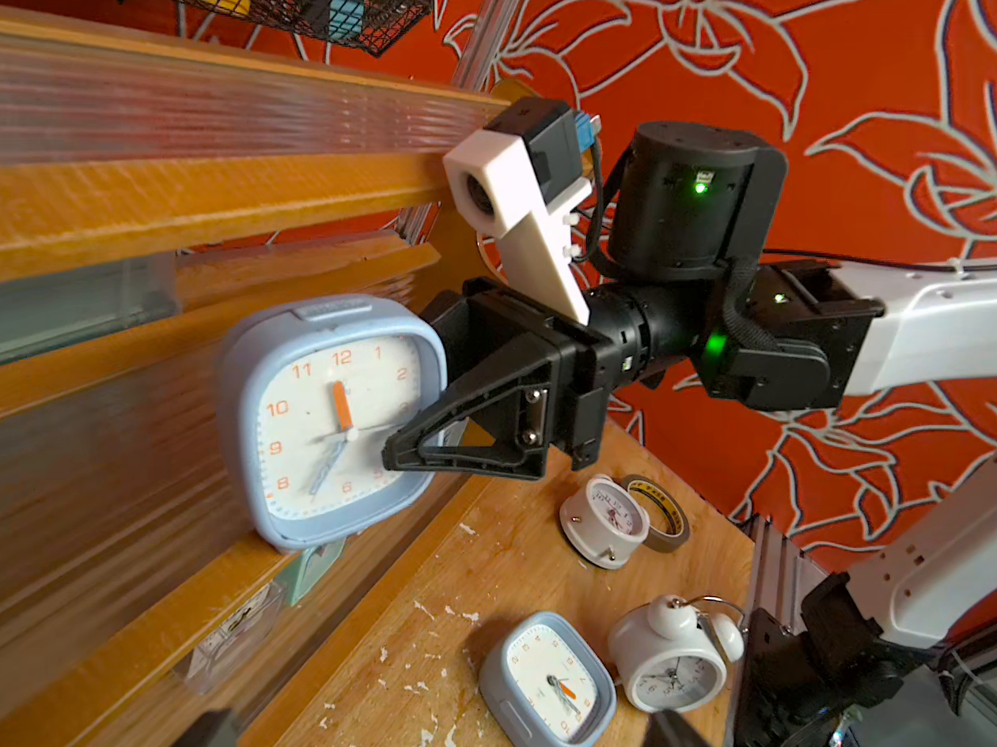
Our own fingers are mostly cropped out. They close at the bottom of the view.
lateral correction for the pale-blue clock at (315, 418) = Left
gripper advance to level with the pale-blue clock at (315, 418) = 13.7 centimetres
